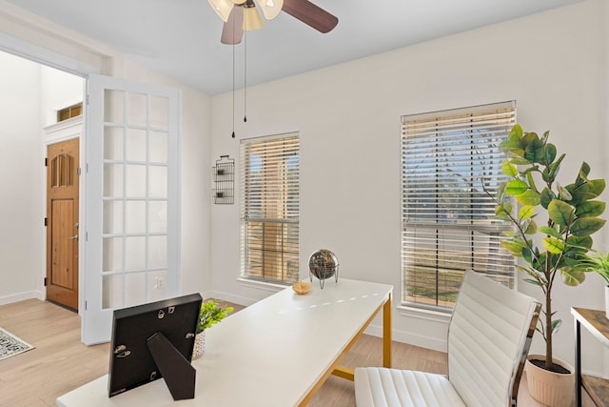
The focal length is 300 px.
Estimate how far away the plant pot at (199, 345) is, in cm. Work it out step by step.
Edge pixels: (202, 331), (197, 359)
True size: about 10.4 cm
Size in pixels = sqrt((202 - 197)^2 + (359 - 331)^2) = 28 px
Depth = focal length * true size / size in pixels = 300 * 10.4 / 28 = 111.4 cm
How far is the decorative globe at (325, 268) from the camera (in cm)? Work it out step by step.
Edge pixels: (322, 248), (322, 288)
True size: about 27.0 cm
Size in pixels = 288 - 248 = 40 px
Depth = focal length * true size / size in pixels = 300 * 27.0 / 40 = 202.5 cm
